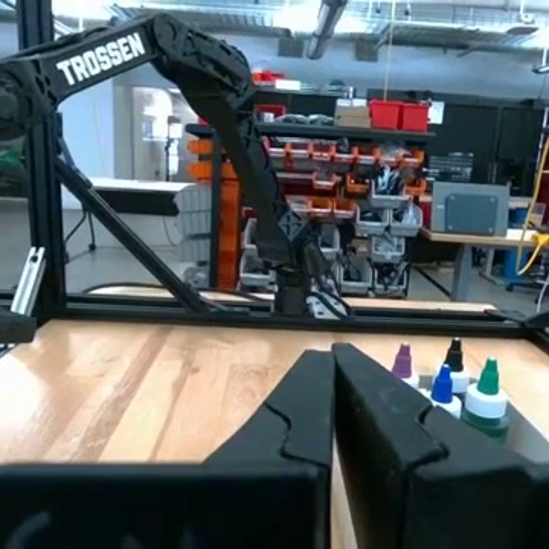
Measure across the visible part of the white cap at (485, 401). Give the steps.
True size ≈ 2.9 cm
Edge pixels: (465, 398), (507, 406)
Size in the image = √((507 - 465)² + (406 - 398)²) = 43 px
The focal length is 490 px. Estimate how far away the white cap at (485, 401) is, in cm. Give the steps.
Distance from the camera = focal length · true size / size in the image = 490 · 2.9 / 43 = 33.0 cm
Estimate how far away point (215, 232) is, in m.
2.684
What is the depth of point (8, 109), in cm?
36.9
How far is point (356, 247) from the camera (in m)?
2.342
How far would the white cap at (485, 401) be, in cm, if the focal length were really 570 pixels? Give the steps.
Distance from the camera = focal length · true size / size in the image = 570 · 2.9 / 43 = 38.4 cm
